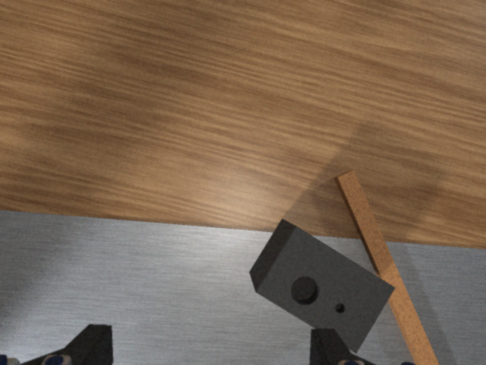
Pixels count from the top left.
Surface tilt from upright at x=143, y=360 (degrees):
90
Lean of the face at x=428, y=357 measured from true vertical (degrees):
90
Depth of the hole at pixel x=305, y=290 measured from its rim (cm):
0.9
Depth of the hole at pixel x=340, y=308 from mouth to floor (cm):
0.6
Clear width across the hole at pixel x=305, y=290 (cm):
1.5
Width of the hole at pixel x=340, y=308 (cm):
0.5
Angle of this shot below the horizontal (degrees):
87
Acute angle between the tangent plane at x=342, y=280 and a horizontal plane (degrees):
0
